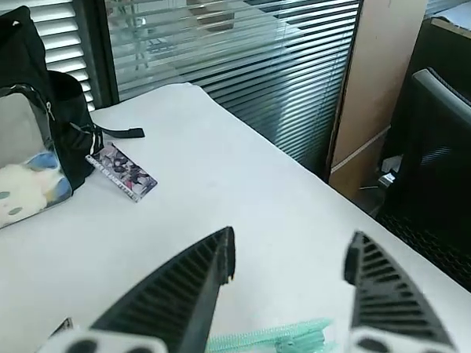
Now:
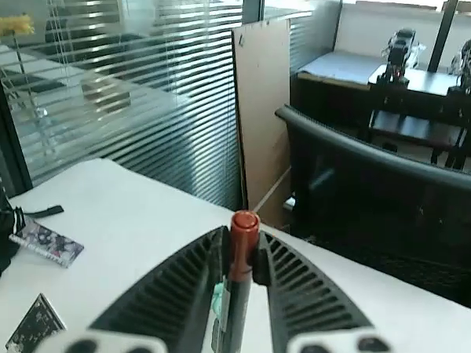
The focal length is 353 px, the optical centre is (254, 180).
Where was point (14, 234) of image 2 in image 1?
[91, 155]
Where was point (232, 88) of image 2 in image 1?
[350, 25]
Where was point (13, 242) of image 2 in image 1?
[89, 162]
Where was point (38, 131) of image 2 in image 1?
[134, 42]
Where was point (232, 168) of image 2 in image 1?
[324, 116]
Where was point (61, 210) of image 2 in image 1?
[142, 135]
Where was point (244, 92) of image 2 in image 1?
[364, 34]
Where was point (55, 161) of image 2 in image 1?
[145, 78]
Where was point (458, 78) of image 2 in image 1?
out of view
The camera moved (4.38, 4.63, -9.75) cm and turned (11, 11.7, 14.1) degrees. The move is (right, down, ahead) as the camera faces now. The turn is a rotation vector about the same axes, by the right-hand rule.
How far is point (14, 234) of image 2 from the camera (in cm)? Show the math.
In image 1: (91, 155)
Lens distortion: small
Corrected for the turn = (91, 155) rotated by (-11, -11.7, -14.1) degrees = (-3, 280)
Parallax in y = 280 − 234 = 46 px
Pixels from centre = 280 − 180 = 100 px
Depth = (focal length × move down − pixels from centre × move ahead) / parallax = (353 × 4.63 − 100 × (-9.75)) / 46 = (1634.39 − (-975)) / 46 = 2609.39 / 46 = 56.7 cm
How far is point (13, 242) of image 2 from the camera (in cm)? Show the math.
In image 1: (89, 162)
Lens distortion: small
Corrected for the turn = (89, 162) rotated by (-11, -11.7, -14.1) degrees = (-4, 289)
Parallax in y = 289 − 242 = 47 px
Pixels from centre = 289 − 180 = 109 px
Depth = (focal length × move down − pixels from centre × move ahead) / parallax = (353 × 4.63 − 109 × (-9.75)) / 47 = (1634.39 − (-1062.75)) / 47 = 2697.14 / 47 = 57.4 cm
